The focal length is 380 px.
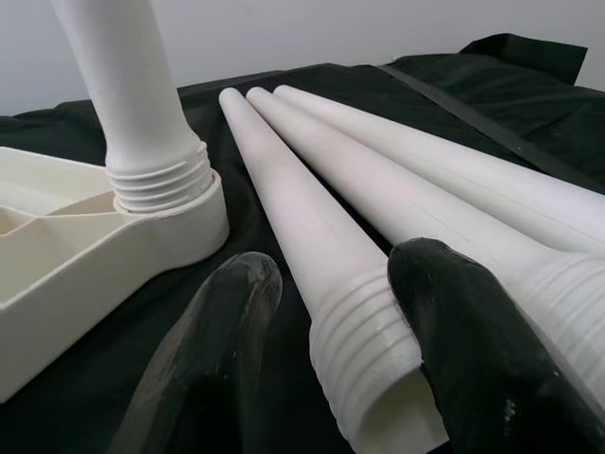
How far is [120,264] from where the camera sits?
168 mm

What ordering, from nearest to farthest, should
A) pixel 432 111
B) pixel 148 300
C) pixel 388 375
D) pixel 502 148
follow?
pixel 388 375, pixel 148 300, pixel 502 148, pixel 432 111

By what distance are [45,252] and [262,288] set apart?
0.533 feet

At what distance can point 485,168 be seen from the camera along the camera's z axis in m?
0.183

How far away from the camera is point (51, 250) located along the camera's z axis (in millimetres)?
191

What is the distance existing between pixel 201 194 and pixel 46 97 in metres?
0.384

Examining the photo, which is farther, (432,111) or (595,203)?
(432,111)

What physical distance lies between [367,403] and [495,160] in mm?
154

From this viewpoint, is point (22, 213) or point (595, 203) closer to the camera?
point (595, 203)

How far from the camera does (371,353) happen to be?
0.283 ft

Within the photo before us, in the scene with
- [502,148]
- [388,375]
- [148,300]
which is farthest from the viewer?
[502,148]

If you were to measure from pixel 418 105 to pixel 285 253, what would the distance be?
11.31 inches

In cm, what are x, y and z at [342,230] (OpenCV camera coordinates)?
(1.6, 0.4, 15.5)

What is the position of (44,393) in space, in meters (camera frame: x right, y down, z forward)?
(-0.094, 0.064, 0.138)

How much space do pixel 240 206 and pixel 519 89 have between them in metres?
0.324

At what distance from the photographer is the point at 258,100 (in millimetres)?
370

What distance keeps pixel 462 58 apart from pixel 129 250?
1.493ft

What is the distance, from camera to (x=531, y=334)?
0.198 feet

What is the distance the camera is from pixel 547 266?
0.105 m

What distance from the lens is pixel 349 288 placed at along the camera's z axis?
103 mm

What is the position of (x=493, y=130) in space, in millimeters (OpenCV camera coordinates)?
(159, -74, 315)

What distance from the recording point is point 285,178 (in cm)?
20.4
